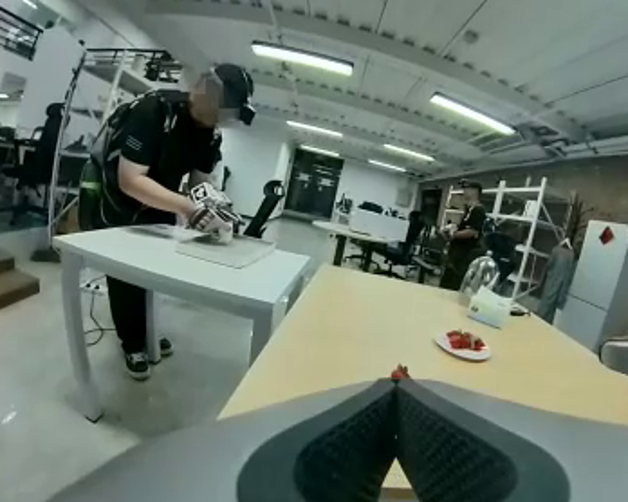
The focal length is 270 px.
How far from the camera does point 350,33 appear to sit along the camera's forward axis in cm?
239.5

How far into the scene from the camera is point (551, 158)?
2958 mm

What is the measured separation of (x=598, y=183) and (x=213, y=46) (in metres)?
5.605

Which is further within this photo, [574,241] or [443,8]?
[574,241]

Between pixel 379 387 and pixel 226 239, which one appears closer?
pixel 379 387

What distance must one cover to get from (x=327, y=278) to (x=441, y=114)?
416.3cm

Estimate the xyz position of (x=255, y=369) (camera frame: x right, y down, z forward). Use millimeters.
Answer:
(-101, 190, 435)

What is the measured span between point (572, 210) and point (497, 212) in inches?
46.91

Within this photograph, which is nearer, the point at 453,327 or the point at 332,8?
the point at 453,327

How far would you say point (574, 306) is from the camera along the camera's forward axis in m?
1.932

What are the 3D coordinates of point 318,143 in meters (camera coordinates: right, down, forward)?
(0.031, -2.057, 5.111)

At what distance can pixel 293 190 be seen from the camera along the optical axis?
5.357 meters

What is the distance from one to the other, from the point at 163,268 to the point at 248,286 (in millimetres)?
256

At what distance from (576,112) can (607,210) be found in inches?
51.11

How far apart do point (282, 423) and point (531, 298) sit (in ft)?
13.226

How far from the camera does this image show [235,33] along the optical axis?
119.08 inches

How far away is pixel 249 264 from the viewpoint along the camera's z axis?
969 millimetres

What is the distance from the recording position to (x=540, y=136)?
2.871 meters

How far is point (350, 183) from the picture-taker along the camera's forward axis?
5298mm

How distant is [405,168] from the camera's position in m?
5.087

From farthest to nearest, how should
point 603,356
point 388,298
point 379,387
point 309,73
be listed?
point 309,73, point 388,298, point 603,356, point 379,387

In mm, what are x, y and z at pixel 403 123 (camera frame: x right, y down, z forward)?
(1509, -2315, 4439)

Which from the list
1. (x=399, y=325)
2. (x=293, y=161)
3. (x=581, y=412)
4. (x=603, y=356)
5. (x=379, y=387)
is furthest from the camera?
(x=293, y=161)
